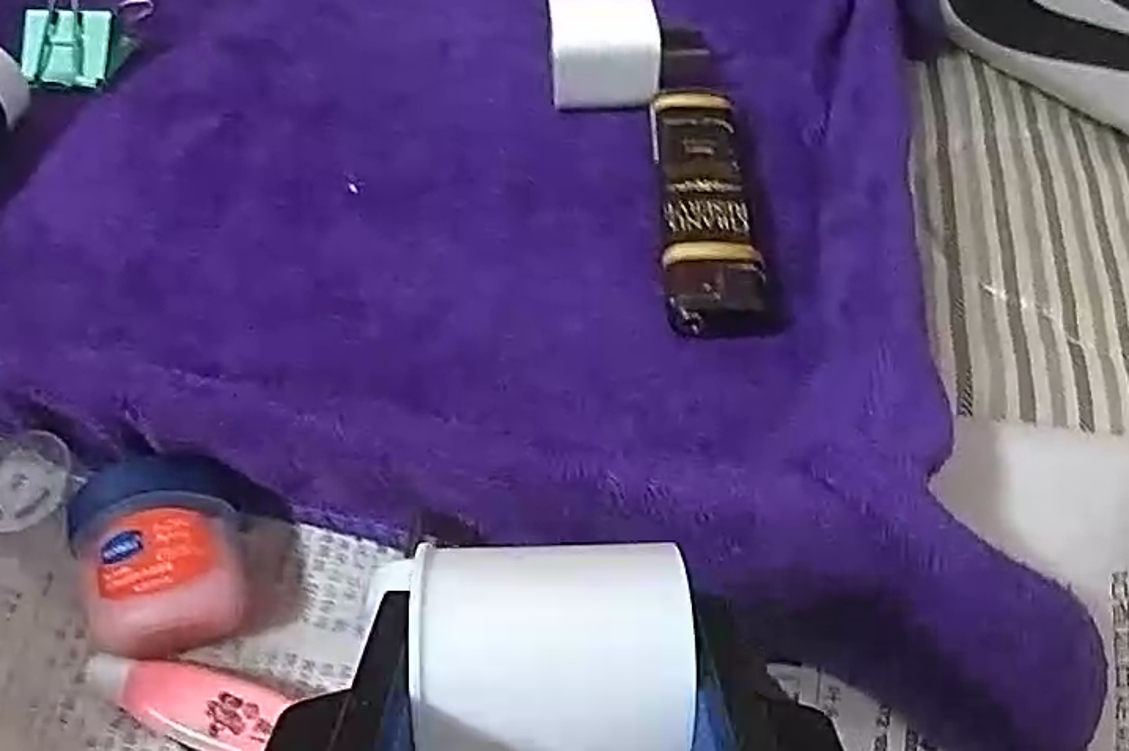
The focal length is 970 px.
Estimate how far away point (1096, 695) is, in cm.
14.7
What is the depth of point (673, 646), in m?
0.102
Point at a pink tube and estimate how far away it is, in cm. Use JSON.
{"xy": [206, 701], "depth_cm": 16.2}
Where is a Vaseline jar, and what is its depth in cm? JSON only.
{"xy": [167, 560], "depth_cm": 17.1}
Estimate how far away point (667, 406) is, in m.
0.204
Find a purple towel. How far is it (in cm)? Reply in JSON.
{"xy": [348, 253], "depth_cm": 23.4}
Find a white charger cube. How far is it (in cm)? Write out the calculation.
Position in the image: (603, 52)
Endpoints: (551, 54), (661, 50)
Span in the image = sqrt((661 - 551)^2 + (54 - 50)^2) = 110 px
True span: about 2.9 cm
Depth = focal length * true span / span in the image = 970 * 2.9 / 110 = 25.6 cm
